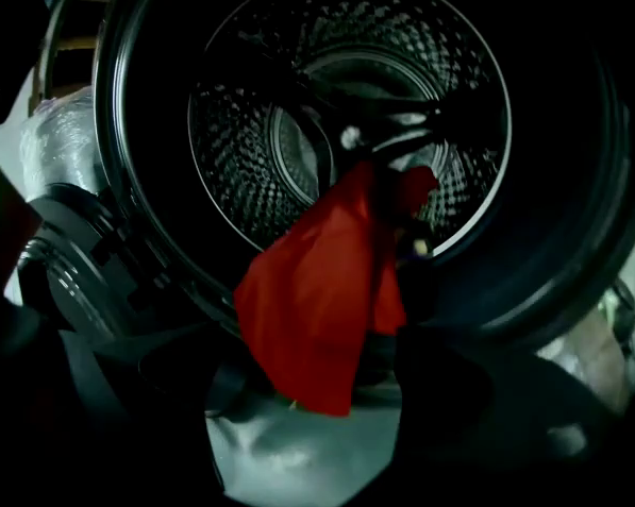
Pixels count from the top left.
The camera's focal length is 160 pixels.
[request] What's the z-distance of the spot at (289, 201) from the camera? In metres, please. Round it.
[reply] The camera is 0.50 metres from the spot at (289, 201).
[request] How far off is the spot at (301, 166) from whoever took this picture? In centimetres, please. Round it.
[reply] About 48 centimetres from the camera.
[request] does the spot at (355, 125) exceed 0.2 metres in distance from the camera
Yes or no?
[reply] Yes
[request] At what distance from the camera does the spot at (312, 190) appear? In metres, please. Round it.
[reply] I'd say 0.52 metres.
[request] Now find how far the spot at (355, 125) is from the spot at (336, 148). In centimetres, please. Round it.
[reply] Approximately 9 centimetres.
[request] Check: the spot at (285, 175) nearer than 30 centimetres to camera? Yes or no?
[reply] No
